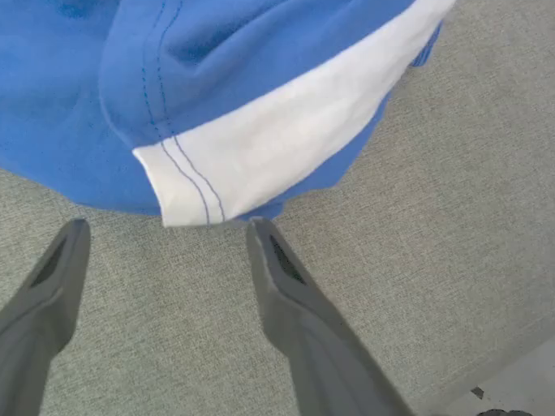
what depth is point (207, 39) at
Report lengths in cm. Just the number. 10.7
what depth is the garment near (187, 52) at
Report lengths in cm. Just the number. 10.4
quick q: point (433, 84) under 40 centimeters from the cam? Yes
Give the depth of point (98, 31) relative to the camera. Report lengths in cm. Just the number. 12.3
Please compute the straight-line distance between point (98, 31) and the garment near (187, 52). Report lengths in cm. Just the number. 4.5
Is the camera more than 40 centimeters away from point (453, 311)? No
